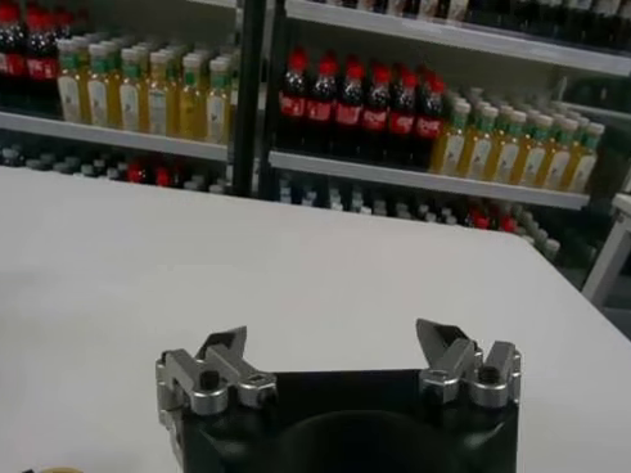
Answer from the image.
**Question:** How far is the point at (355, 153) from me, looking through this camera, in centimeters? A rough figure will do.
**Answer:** 113 centimeters

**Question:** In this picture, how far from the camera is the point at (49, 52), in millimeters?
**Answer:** 1018 millimeters

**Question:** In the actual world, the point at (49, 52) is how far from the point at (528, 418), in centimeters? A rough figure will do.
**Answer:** 122 centimeters

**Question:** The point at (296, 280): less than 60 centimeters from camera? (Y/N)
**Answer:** Y

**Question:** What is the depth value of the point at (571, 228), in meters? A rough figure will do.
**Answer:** 1.19 meters

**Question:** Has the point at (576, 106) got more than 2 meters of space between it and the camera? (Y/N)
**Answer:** N

